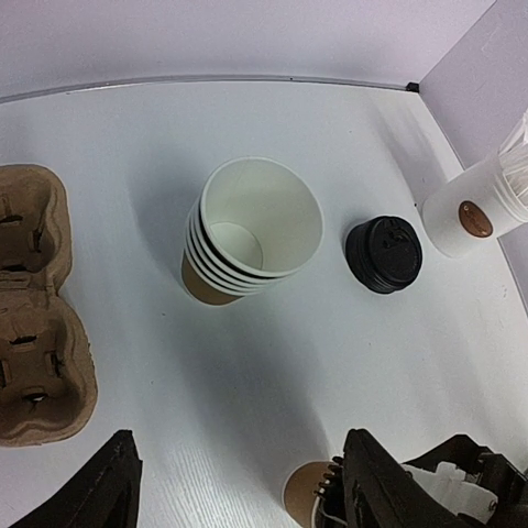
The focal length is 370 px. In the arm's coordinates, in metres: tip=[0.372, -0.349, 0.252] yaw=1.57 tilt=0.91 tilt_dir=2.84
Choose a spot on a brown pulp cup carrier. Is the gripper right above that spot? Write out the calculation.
Brown pulp cup carrier: pixel (14, 298)
Where the gripper would land: (147, 420)
Gap right in the image ≈ -0.109 m
Gap up in the image ≈ 0.075 m
Image right, in the arm's axes = (cos(yaw), sin(yaw)) = (cos(1.57), sin(1.57)) = (0.001, 1.000)
Image up, in the arm's axes = (-sin(yaw), cos(yaw)) = (-1.000, 0.001)
Move = gap right × image right + gap up × image up = -0.109 × (0.001, 1.000) + 0.075 × (-1.000, 0.001) = (-0.075, -0.109) m
Goal = tip + move = (0.372, -0.349) + (-0.075, -0.109) = (0.297, -0.458) m
Length of the move = √((-0.075)² + (-0.109)²) = 0.132 m
Lined up (within 0.02 m)? 0.132 ≥ 0.02, so no
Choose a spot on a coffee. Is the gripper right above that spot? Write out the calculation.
Coffee: pixel (301, 496)
Where the gripper would land: (147, 420)
Gap right in the image ≈ 0.125 m
Gap up in the image ≈ -0.067 m
Image right, in the arm's axes = (cos(yaw), sin(yaw)) = (cos(1.57), sin(1.57)) = (0.001, 1.000)
Image up, in the arm's axes = (-sin(yaw), cos(yaw)) = (-1.000, 0.001)
Move = gap right × image right + gap up × image up = 0.125 × (0.001, 1.000) + (-0.067) × (-1.000, 0.001) = (0.067, 0.125) m
Goal = tip + move = (0.372, -0.349) + (0.067, 0.125) = (0.439, -0.224) m
Length of the move = √(0.067² + 0.125²) = 0.142 m
Lined up (within 0.02 m)? 0.142 ≥ 0.02, so no
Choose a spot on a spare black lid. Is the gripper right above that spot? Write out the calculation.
Spare black lid: pixel (384, 253)
Where the gripper would land: (147, 420)
Gap right in the image ≈ 0.241 m
Gap up in the image ≈ 0.176 m
Image right, in the arm's axes = (cos(yaw), sin(yaw)) = (cos(1.57), sin(1.57)) = (0.001, 1.000)
Image up, in the arm's axes = (-sin(yaw), cos(yaw)) = (-1.000, 0.001)
Move = gap right × image right + gap up × image up = 0.241 × (0.001, 1.000) + 0.176 × (-1.000, 0.001) = (-0.176, 0.241) m
Goal = tip + move = (0.372, -0.349) + (-0.176, 0.241) = (0.196, -0.108) m
Length of the move = √((-0.176)² + 0.241²) = 0.298 m
Lined up (within 0.02 m)? 0.298 ≥ 0.02, so no
